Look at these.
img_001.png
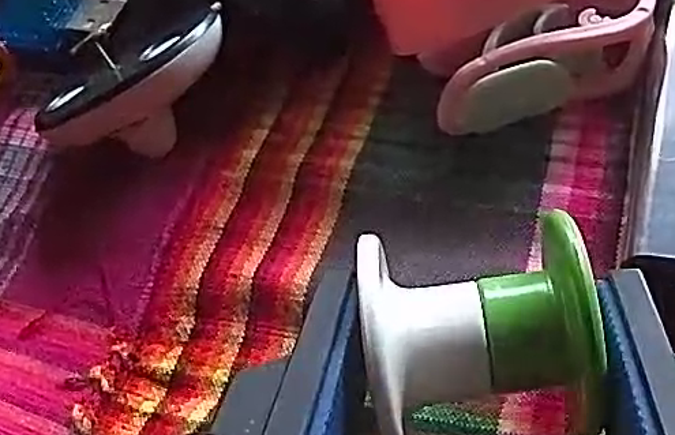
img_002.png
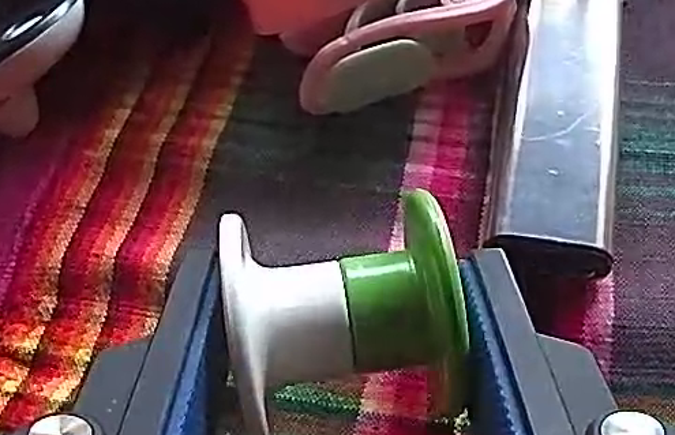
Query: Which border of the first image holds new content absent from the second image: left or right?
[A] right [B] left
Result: [B] left
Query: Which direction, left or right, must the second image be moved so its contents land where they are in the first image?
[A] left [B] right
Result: [B] right
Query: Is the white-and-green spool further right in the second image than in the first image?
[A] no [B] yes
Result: [A] no
